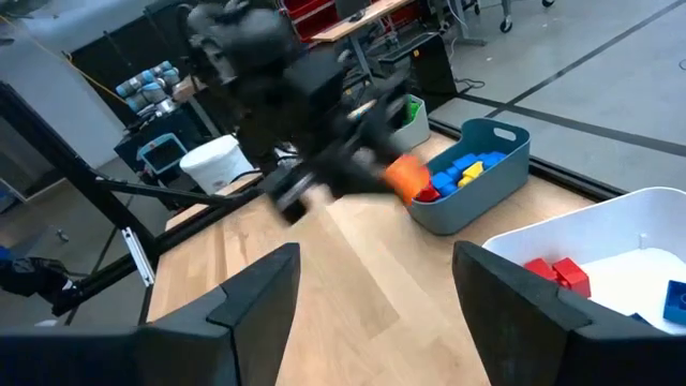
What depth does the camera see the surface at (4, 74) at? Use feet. 13.4 ft.
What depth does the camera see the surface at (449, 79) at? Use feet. 9.6 ft.
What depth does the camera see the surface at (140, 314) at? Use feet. 2.3 ft.
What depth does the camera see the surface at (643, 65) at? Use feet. 7.3 ft.
